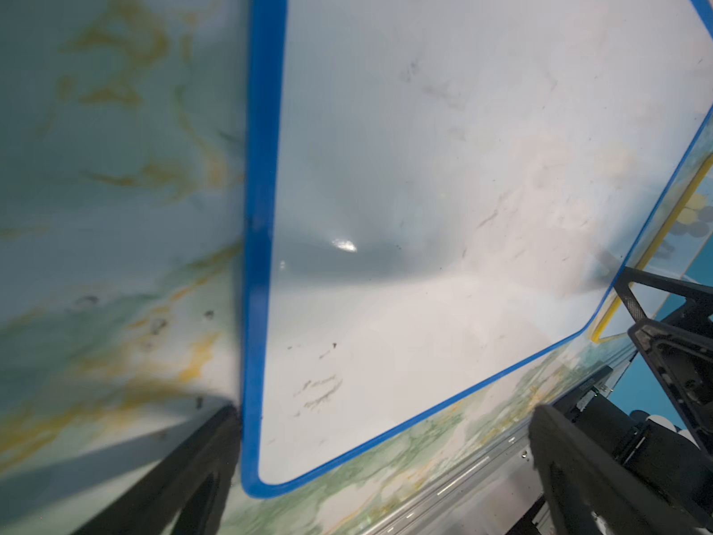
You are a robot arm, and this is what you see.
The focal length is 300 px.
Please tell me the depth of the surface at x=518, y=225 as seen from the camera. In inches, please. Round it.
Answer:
5
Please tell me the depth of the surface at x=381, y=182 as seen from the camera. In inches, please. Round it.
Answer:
3
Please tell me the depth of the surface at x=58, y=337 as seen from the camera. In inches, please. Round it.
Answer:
3
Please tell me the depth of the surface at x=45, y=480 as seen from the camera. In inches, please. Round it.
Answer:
3
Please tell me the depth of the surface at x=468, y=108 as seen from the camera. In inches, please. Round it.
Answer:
4
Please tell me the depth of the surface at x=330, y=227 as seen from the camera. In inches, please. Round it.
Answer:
3
